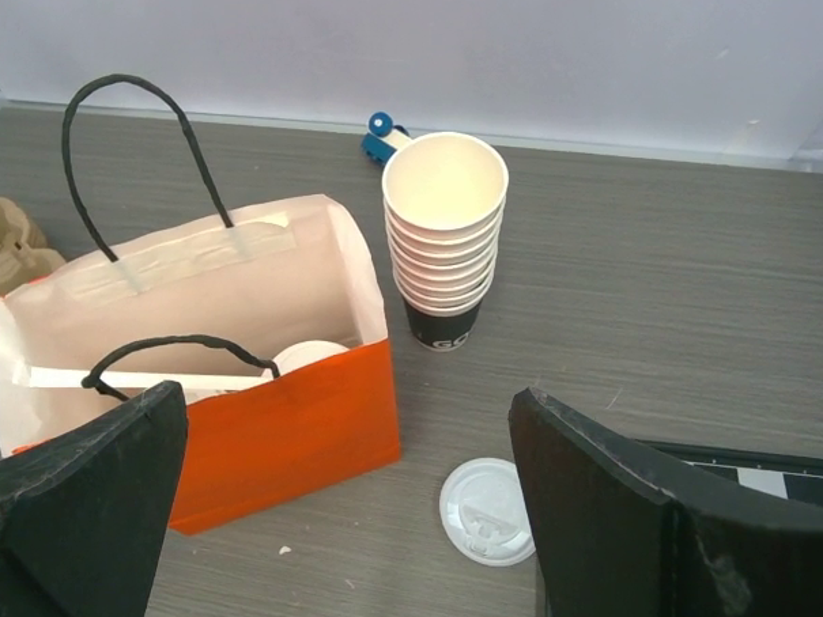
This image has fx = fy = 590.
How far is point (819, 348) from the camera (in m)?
0.56
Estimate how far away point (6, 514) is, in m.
0.07
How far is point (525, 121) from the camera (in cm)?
72.4
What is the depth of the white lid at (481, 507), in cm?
48.6
